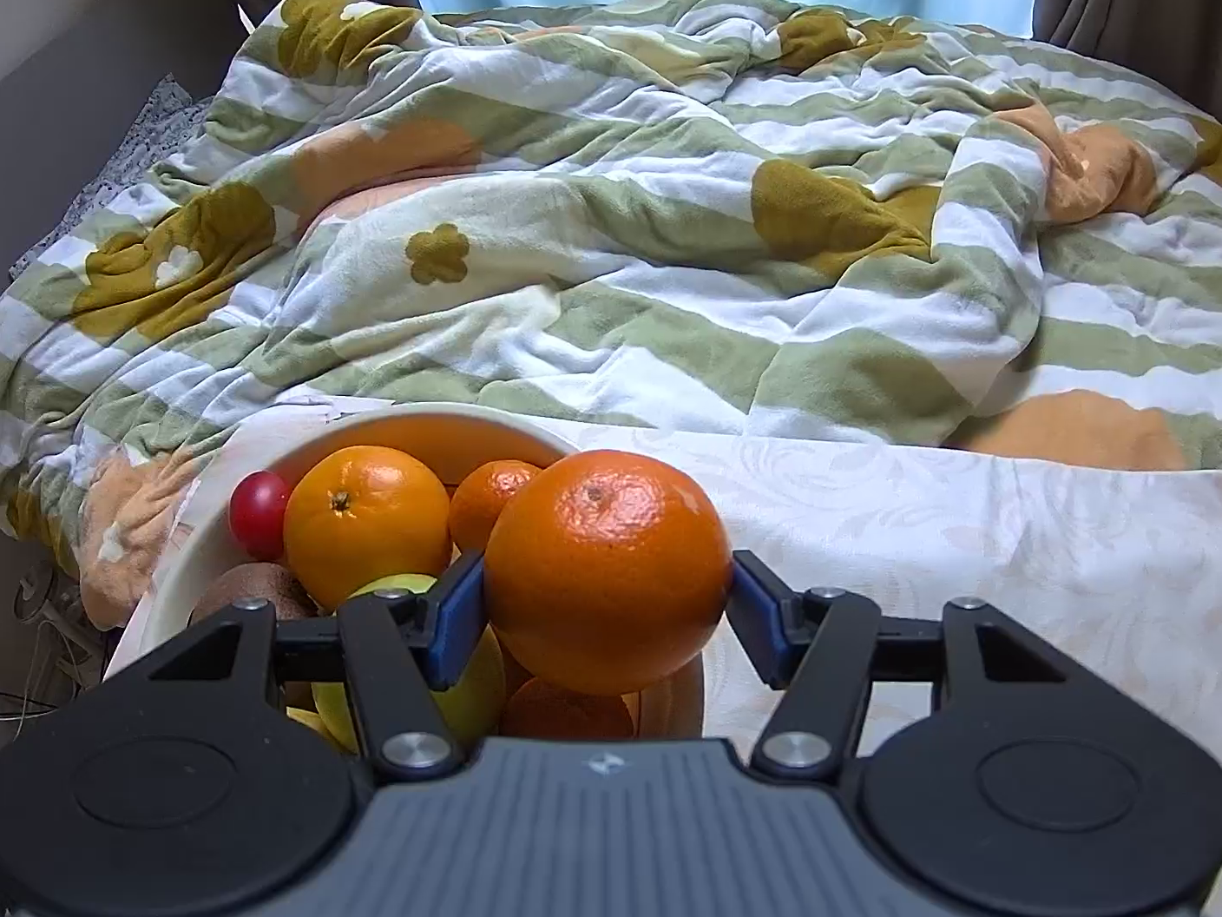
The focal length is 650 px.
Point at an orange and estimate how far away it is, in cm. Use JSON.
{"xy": [607, 563], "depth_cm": 11.3}
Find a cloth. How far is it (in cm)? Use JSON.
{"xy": [704, 201], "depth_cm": 54.3}
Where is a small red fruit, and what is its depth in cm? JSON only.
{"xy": [259, 499], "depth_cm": 19.8}
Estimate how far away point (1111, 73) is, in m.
0.677
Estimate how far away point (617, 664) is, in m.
0.114
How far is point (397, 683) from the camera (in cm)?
7.0
